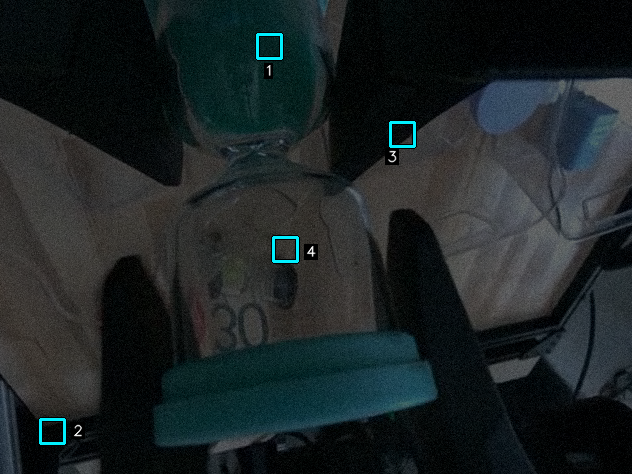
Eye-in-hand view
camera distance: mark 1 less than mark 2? Yes.
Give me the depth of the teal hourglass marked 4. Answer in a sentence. The depth is 8 cm.
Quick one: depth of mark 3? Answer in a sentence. It's about 8 cm away.
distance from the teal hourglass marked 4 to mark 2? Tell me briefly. ~58 cm
